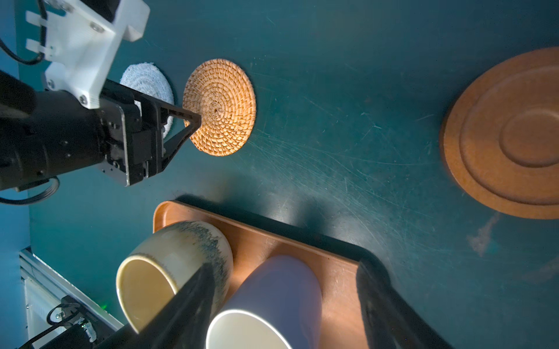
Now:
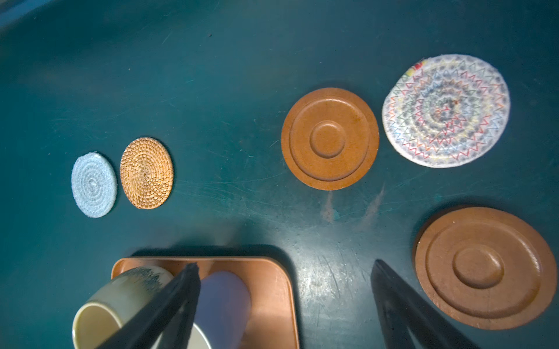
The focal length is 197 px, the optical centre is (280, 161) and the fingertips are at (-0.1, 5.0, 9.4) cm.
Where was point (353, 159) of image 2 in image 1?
out of view
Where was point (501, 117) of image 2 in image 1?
out of view
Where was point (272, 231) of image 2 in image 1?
[377, 234]
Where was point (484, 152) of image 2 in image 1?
out of view
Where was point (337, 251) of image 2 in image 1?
[473, 293]
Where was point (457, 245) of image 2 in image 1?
out of view
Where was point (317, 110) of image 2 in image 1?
[540, 83]
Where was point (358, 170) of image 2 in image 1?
out of view
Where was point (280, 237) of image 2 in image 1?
[387, 245]
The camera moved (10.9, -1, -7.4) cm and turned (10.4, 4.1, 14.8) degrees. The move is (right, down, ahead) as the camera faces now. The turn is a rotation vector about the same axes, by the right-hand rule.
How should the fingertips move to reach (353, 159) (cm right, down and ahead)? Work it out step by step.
Same point in image 1: out of view, so can't triangulate
Estimated depth ≈ 22.1 cm
Right of the camera = (x - centre x) × depth / focal length = (353 - 280) × 22.1 / 197 = 8.2 cm
Down from the camera = (y - centre y) × depth / focal length = (159 - 161) × 22.1 / 197 = -0.2 cm
From the fingertips = (right, down, depth) - fingertips = (8.2, -0.2, 22.1) - (-0.1, 5.0, 9.4) = (8.3, -5.2, 12.7) cm
Would the fingertips close on that exact spot? no
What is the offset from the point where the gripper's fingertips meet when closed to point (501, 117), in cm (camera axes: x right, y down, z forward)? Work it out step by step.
Same point in image 1: out of view, so can't triangulate
Estimated depth ≈ 18.5 cm
Right of the camera ≈ 20.8 cm
Down from the camera ≈ -3.9 cm
From the fingertips = (right, down, depth) - fingertips = (20.8, -3.9, 18.5) - (-0.1, 5.0, 9.4) = (20.9, -8.9, 9.1) cm
Would the fingertips close on that exact spot? no
